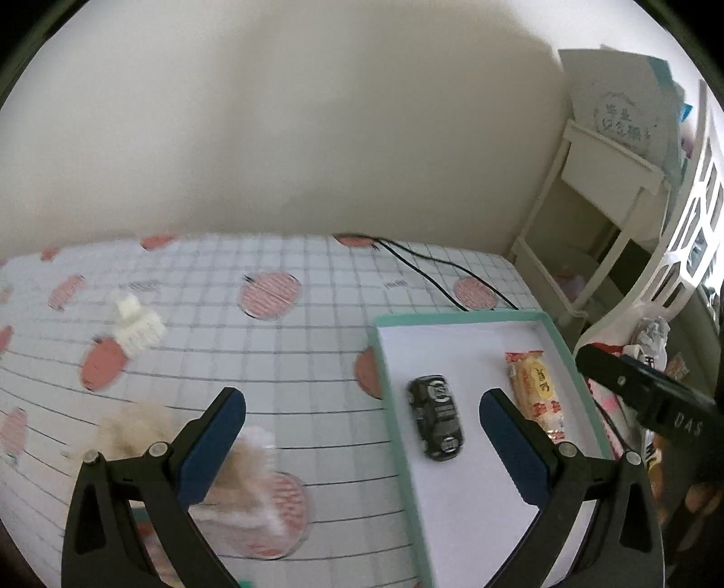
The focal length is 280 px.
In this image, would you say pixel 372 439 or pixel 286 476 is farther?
pixel 372 439

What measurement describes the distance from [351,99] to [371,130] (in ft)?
0.185

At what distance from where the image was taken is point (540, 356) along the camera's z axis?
0.251 meters

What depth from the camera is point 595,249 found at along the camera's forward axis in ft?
1.719

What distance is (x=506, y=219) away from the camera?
18.38 inches

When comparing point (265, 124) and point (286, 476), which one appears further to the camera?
point (265, 124)

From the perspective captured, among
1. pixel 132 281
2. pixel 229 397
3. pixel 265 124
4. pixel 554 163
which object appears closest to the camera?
pixel 229 397

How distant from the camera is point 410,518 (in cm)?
15.1

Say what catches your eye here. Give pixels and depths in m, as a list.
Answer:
- plain cream wall [317, 136]: 0.331 m
- toy car [435, 423]: 0.189 m
- gridded tablecloth [217, 335]: 0.238 m
- white hair clip [135, 326]: 0.190 m
- shallow teal-rimmed box [471, 318]: 0.279 m

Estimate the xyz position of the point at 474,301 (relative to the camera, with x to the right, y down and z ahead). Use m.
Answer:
(0.146, -0.010, 0.335)

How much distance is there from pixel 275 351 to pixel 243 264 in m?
0.130

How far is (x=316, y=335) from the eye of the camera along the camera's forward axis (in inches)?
10.21

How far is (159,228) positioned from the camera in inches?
14.69

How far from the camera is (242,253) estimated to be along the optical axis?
0.320 meters

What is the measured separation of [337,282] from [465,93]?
33.8 centimetres

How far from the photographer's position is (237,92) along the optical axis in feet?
0.847

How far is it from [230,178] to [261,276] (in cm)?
18.6

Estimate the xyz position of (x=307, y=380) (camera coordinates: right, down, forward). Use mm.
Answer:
(-45, 60, 227)
